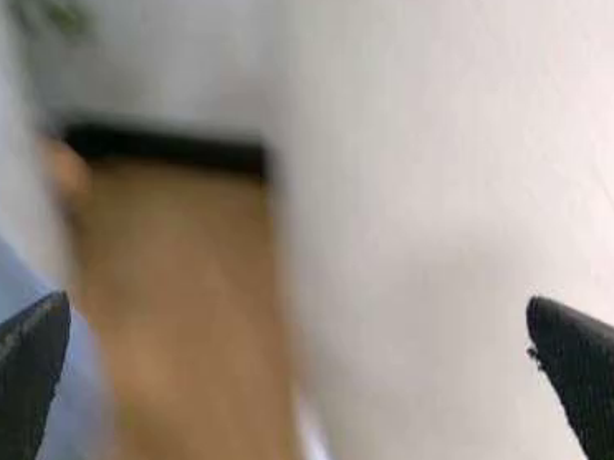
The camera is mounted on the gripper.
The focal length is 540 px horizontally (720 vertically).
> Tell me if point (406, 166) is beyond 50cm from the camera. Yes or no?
No
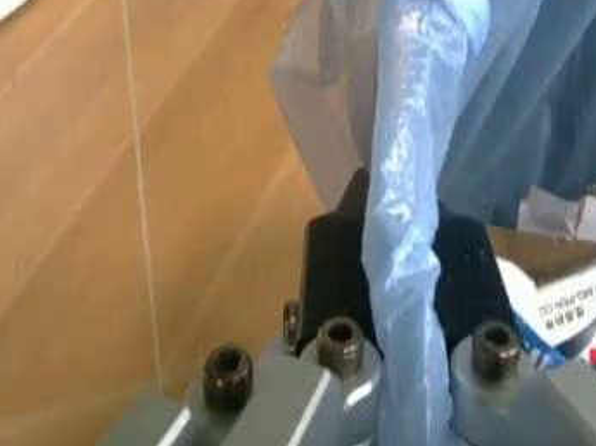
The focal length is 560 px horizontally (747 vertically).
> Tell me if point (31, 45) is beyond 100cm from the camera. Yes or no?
No
